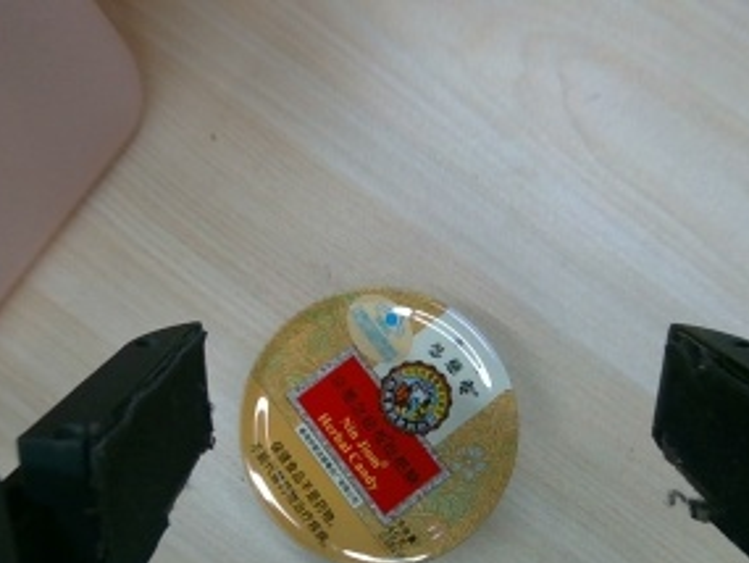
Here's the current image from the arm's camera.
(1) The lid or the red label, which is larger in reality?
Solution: the lid
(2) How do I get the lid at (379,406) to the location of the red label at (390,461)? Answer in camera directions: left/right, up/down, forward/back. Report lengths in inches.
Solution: 0.1 in to the right, 0.5 in down and 0.1 in back
